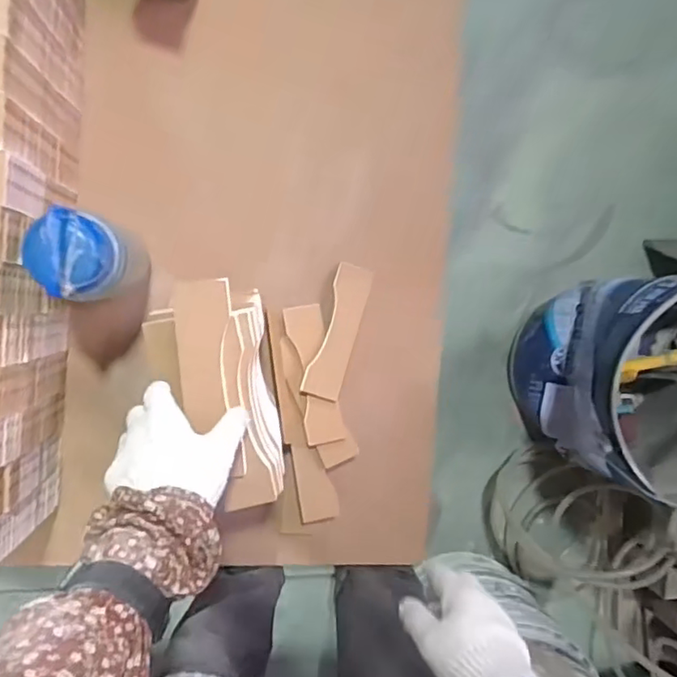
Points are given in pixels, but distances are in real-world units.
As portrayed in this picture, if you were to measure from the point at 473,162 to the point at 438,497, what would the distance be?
58.1cm

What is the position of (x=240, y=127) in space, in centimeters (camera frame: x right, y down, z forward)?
(-13.2, -28.3, 79.7)

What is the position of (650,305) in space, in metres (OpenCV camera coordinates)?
(0.377, -0.040, 0.718)

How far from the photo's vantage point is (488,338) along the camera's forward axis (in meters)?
1.027

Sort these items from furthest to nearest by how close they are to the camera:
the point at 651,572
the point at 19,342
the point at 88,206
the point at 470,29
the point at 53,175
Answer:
the point at 470,29 > the point at 651,572 > the point at 88,206 > the point at 53,175 > the point at 19,342

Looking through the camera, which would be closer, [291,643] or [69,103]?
[69,103]

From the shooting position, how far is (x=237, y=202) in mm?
807

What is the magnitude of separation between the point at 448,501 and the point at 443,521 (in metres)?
0.038

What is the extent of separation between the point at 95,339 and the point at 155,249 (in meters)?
0.144

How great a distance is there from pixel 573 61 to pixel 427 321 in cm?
54.0

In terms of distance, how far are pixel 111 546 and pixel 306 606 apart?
0.749 meters

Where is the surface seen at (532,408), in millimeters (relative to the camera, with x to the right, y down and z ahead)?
(315, 114, 965)

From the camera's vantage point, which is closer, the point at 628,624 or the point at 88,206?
the point at 88,206

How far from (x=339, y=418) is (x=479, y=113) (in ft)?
1.904

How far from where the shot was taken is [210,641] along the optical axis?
0.634 meters

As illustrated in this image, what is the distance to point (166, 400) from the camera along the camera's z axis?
517 mm

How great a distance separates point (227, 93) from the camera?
31.16 inches

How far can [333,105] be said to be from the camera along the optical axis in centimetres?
79.3

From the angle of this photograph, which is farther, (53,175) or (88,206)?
(88,206)

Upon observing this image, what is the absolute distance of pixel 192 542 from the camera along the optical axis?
1.371ft

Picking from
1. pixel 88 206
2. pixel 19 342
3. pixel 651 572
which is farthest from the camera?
pixel 651 572

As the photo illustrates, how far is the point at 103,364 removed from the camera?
2.640 ft

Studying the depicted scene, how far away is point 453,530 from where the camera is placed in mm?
1037
